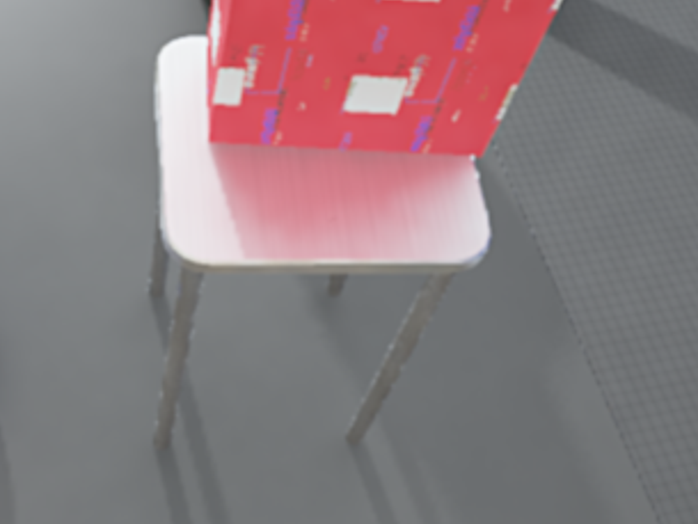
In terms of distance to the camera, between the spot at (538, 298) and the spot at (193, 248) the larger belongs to the spot at (538, 298).
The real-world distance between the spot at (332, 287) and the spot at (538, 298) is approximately 4.3in.
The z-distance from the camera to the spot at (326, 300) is 21.3in.
